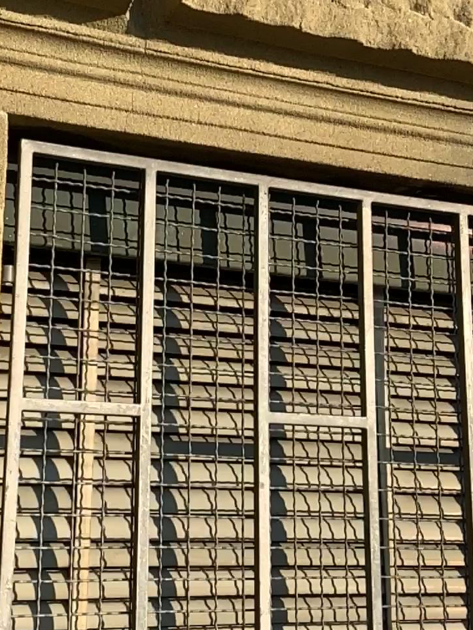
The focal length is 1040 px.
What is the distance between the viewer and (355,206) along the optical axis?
1769mm

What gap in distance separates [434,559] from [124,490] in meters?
0.58

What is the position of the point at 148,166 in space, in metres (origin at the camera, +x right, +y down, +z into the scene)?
(-0.13, -0.23, 1.59)

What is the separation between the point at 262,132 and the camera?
1.63 m

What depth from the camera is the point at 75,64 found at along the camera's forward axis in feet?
4.92

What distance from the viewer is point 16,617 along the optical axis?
1496 mm

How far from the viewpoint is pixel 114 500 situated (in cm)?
159

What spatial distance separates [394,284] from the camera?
6.09 feet

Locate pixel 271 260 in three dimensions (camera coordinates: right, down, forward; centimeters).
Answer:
(6, -9, 169)

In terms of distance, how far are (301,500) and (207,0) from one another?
79 cm

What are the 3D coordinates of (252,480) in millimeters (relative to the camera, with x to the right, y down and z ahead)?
(24, 255, 1603)

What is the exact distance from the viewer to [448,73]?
69.3 inches

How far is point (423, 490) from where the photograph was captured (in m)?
1.83

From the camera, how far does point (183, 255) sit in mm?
1651
